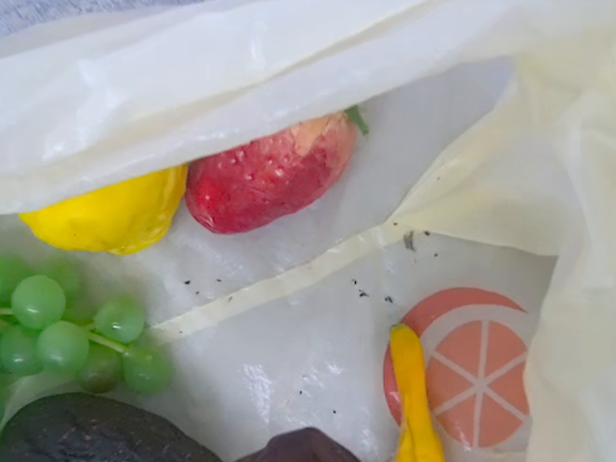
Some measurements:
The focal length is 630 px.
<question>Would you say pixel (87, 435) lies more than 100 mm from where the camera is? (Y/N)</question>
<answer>Y</answer>
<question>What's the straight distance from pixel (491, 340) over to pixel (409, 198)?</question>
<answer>Estimated: 63 mm.</answer>
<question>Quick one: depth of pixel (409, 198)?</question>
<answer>Depth: 259 mm.</answer>
